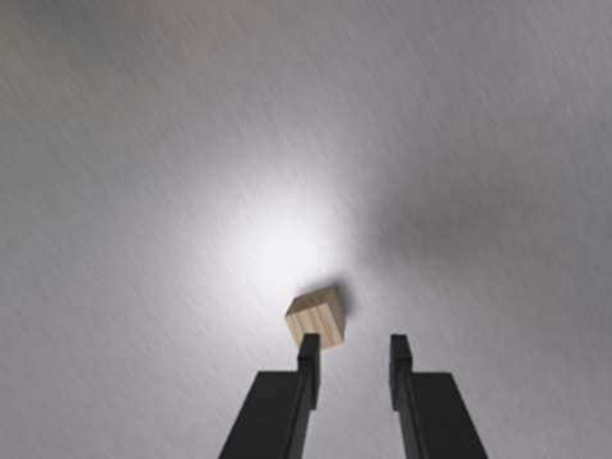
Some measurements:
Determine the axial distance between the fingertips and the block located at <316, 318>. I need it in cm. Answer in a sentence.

The block located at <316, 318> lies ahead of the gripper tips, along the gripper axis, by 4.3 cm.

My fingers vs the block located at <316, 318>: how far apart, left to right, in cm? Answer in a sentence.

Relative to the jaws, the side-to-side position of the block located at <316, 318> is 2.1 cm to the left.

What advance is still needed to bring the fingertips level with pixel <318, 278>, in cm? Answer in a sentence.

Along the gripper's pointing direction, pixel <318, 278> lies ahead of the fingertips by 6.9 cm.

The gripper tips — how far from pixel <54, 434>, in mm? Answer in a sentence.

From the fingertips, the distance to pixel <54, 434> comes to 249 mm.

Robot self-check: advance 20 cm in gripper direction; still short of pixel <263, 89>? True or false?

false

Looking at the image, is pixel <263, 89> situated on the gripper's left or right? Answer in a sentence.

The lateral correction needed for pixel <263, 89> is to the left.

